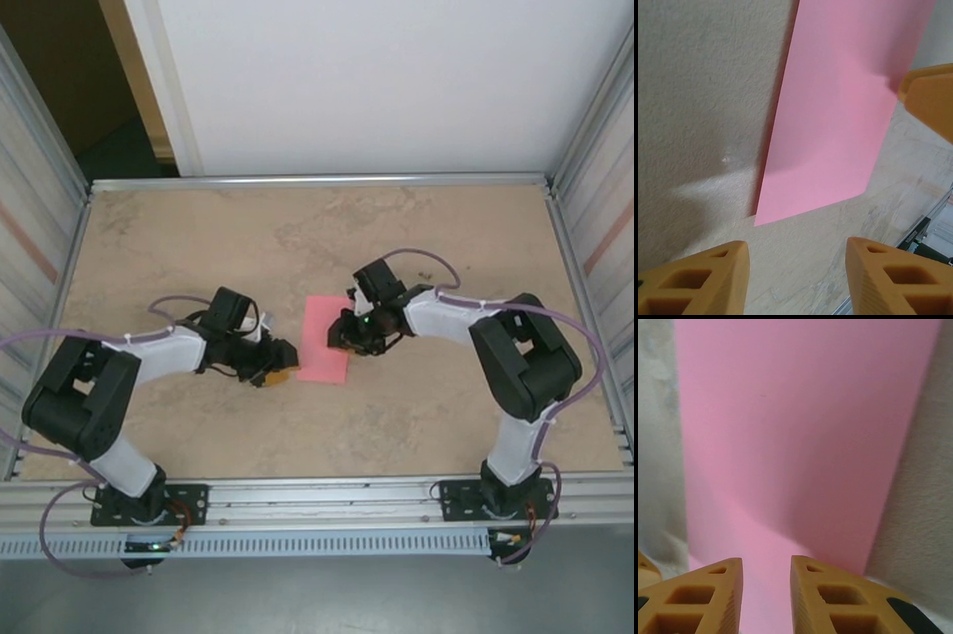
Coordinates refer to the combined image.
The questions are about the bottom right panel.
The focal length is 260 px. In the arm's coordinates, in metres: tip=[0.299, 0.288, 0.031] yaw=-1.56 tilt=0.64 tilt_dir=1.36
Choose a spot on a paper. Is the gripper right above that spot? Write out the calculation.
Paper: pixel (807, 437)
Spot straight below the gripper: (797, 541)
Gap right in the image ≈ 0.003 m
Gap up in the image ≈ 0.045 m
Image right, in the arm's axes = (cos(yaw), sin(yaw)) = (cos(-1.56), sin(-1.56)) = (0.011, -1.000)
Image up, in the arm's axes = (-sin(yaw), cos(yaw)) = (1.000, 0.011)
Move = gap right · image right + gap up · image up = 0.003 · (0.011, -1.000) + 0.045 · (1.000, 0.011) = (0.045, -0.003) m
Goal = tip + move = (0.299, 0.288) + (0.045, -0.003) = (0.344, 0.285) m
Distance to move = √(0.045² + (-0.003)²) = 0.045 m
Lined up (within 0.02 m)? 0.045 ≥ 0.02, so no
